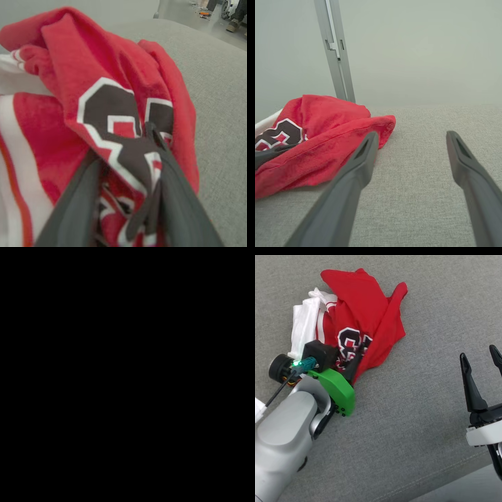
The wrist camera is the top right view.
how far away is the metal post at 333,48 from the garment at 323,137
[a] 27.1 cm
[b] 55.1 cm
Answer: [b] 55.1 cm
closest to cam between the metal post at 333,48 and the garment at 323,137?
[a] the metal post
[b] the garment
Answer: [b] the garment
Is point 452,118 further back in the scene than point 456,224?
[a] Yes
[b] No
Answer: [a] Yes
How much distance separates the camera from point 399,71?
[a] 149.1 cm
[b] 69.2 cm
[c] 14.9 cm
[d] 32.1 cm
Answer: [b] 69.2 cm
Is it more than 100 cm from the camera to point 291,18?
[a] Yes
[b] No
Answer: [b] No
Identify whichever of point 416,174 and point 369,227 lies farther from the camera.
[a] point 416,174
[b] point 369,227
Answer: [a] point 416,174
